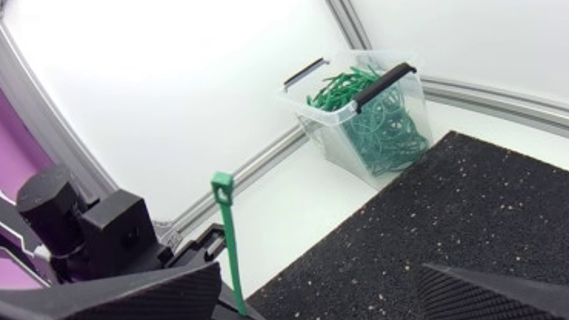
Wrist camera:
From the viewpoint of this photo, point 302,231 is 599 millimetres away.
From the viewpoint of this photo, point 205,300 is 93 millimetres away.
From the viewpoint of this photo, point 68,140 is 672 millimetres away.
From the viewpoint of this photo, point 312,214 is 624 millimetres away.
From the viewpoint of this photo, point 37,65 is 638 millimetres away.
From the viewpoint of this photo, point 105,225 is 204 millimetres away.
